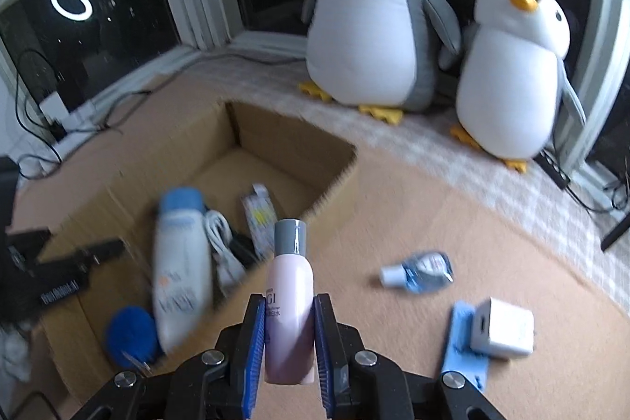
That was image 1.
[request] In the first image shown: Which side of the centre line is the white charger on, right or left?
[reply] right
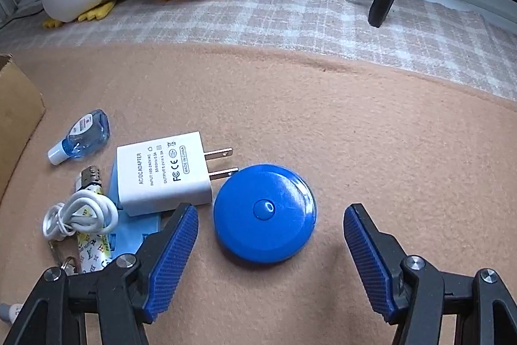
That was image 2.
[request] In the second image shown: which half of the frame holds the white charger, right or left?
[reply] left
